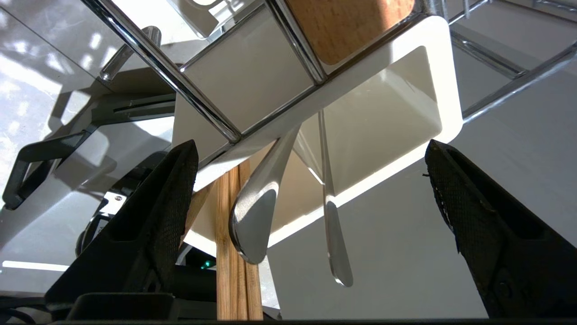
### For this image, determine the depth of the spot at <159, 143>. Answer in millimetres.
As far as I can tell, the spot at <159, 143> is 484 millimetres from the camera.

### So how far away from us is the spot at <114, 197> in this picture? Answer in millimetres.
The scene depth at the spot at <114, 197> is 503 millimetres.

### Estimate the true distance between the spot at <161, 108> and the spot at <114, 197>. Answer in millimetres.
Measured point to point, the spot at <161, 108> and the spot at <114, 197> are 181 millimetres apart.

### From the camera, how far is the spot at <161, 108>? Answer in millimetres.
The spot at <161, 108> lies at roughly 465 millimetres from the camera.

